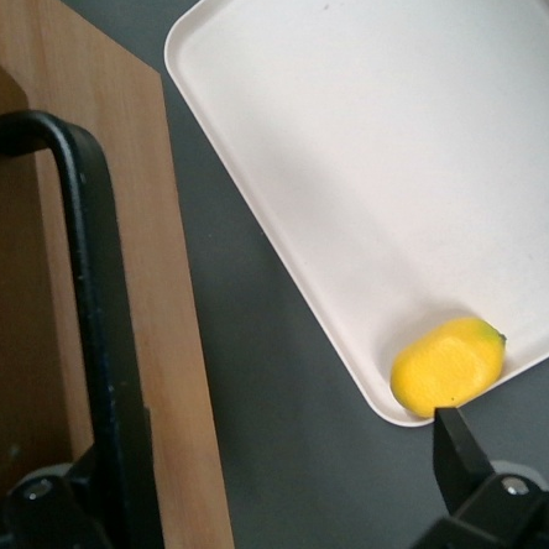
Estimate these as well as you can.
<question>How far should the jaws open to grab the yellow lemon located at (449, 366)? Round it.</question>
<answer>Around 5 cm.</answer>
<question>What's the span of the yellow lemon located at (449, 366) along its longest direction? Round it.</question>
<answer>Around 8 cm.</answer>
<question>Say the depth of the yellow lemon located at (449, 366). Round it.</question>
<answer>Around 31 cm.</answer>
